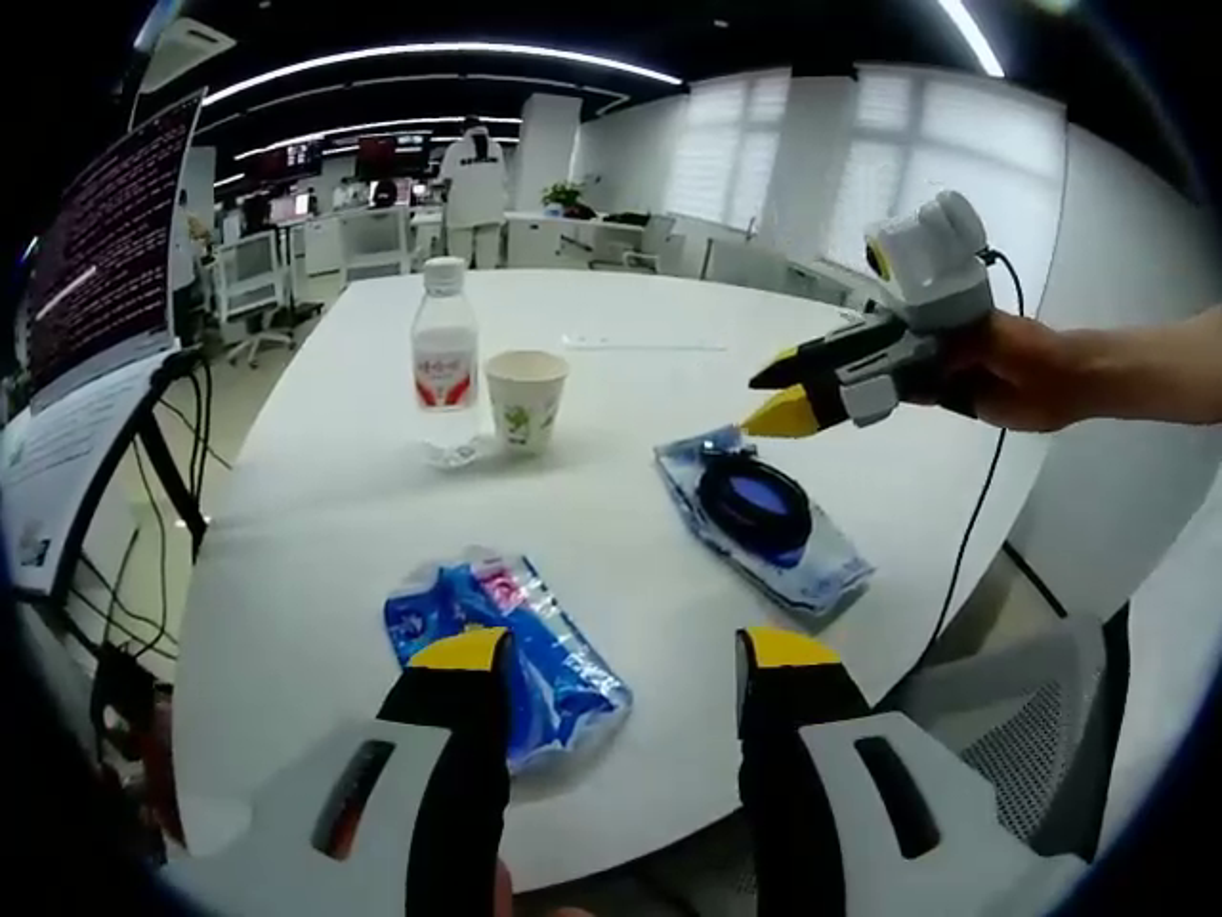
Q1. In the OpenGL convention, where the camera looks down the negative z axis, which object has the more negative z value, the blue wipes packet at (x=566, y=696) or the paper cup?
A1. the paper cup

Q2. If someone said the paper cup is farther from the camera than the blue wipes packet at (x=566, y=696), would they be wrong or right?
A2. right

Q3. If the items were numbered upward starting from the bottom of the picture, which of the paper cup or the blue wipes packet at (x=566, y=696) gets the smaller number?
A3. the blue wipes packet

